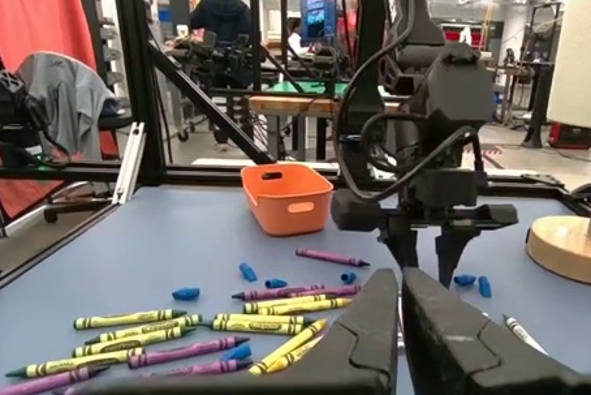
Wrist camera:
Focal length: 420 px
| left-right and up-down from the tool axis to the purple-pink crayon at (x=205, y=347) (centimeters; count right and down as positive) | [-13.5, 15.9] |
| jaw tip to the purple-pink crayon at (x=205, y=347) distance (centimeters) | 28.1 |
